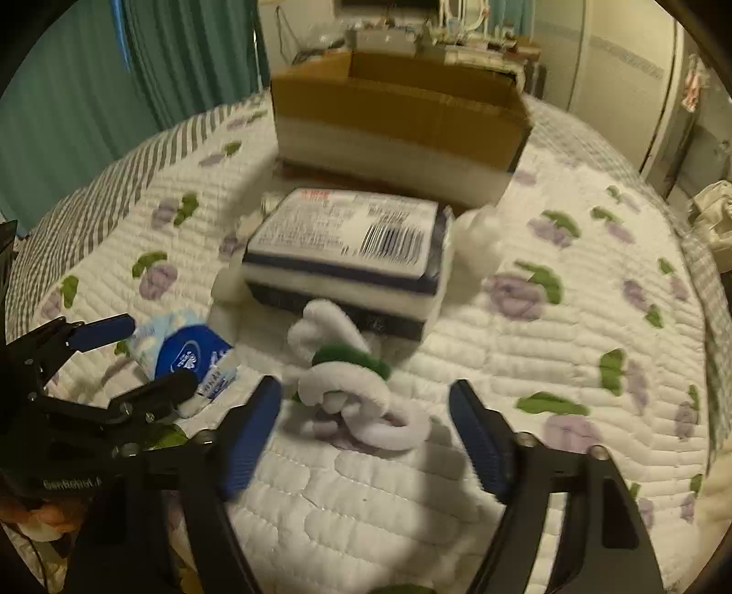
The extra depth of the surface at <323, 224> over the surface at <292, 465> is 4.8 centimeters.
Of the surface at <552, 112> and the surface at <387, 138>, the shallower in depth is the surface at <387, 138>.
Looking through the camera, the surface at <410, 170> is about 20.8 centimeters away.
The surface at <336, 441> is at a depth of 11.2 centimeters.
The scene depth at the surface at <491, 238> is 15.0 centimeters.
Measured in 3D, the distance from the surface at <552, 112> to the surface at <323, 224> is 58.5 centimeters.
